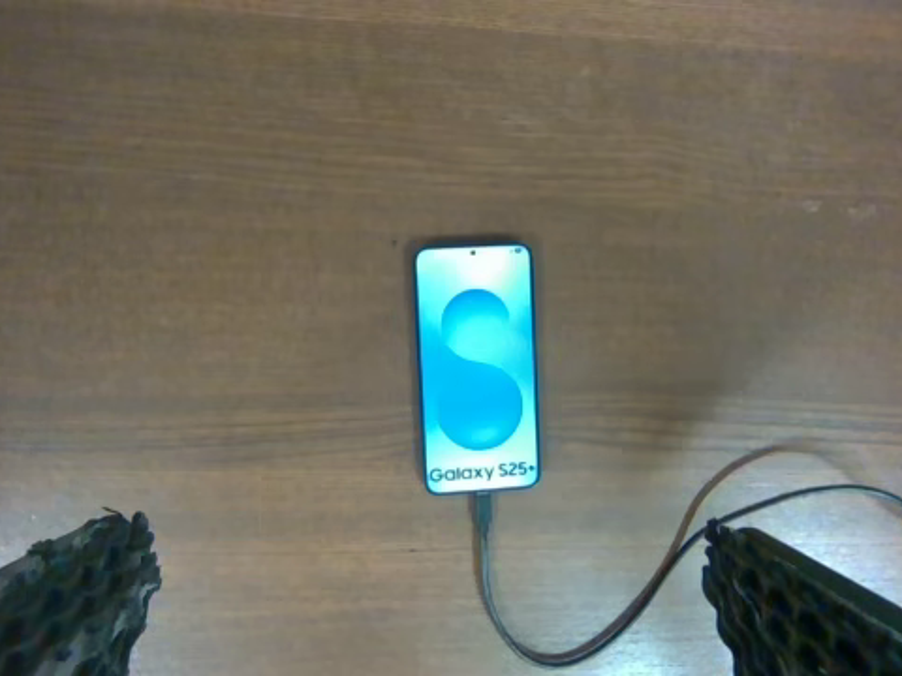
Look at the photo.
the phone near (x=476, y=355) width (real) ... 73 mm
the phone near (x=476, y=355) maximum length ... 157 mm
distance camera to the phone near (x=476, y=355) ... 389 mm
